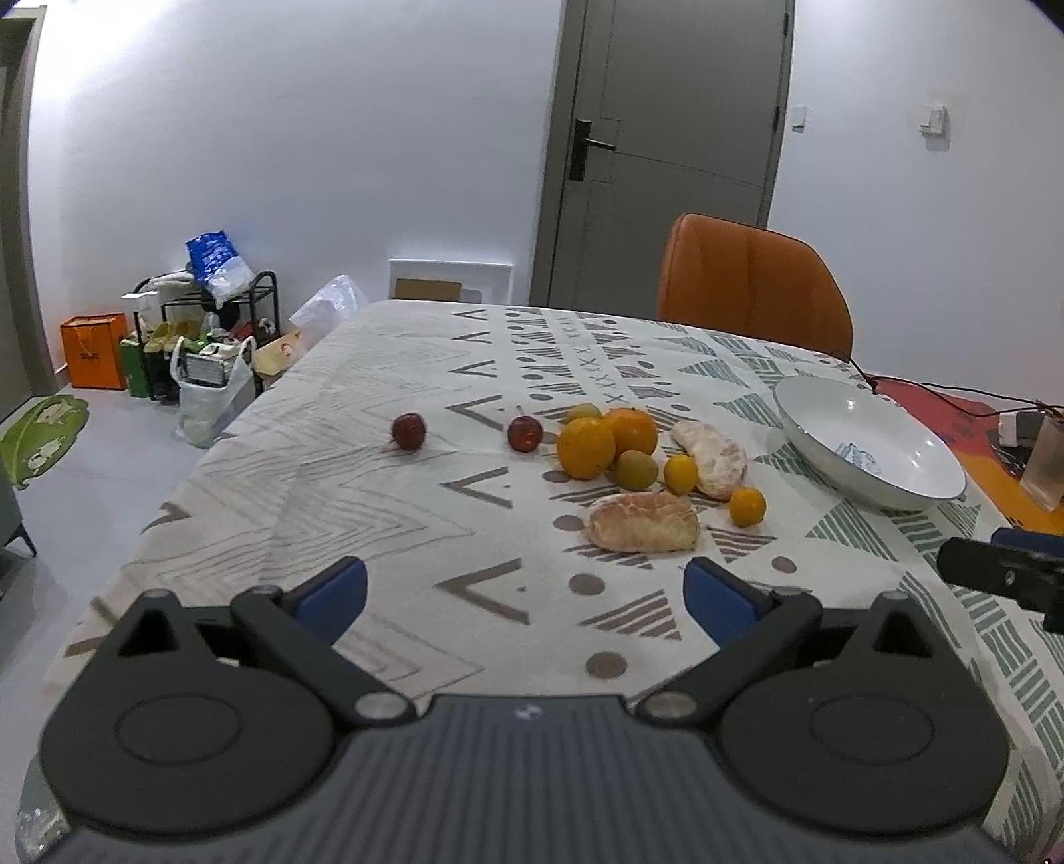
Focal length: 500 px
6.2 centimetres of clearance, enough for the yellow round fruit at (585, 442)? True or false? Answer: true
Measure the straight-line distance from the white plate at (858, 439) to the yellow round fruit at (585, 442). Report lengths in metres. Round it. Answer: Going straight from the white plate at (858, 439) to the yellow round fruit at (585, 442) covers 0.31 metres.
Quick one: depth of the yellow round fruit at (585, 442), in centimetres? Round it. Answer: From the viewpoint of this photo, the yellow round fruit at (585, 442) is 31 centimetres away.
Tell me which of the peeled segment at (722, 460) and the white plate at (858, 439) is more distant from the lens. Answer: Seen from the camera, of the peeled segment at (722, 460) and the white plate at (858, 439) the further one is the white plate.
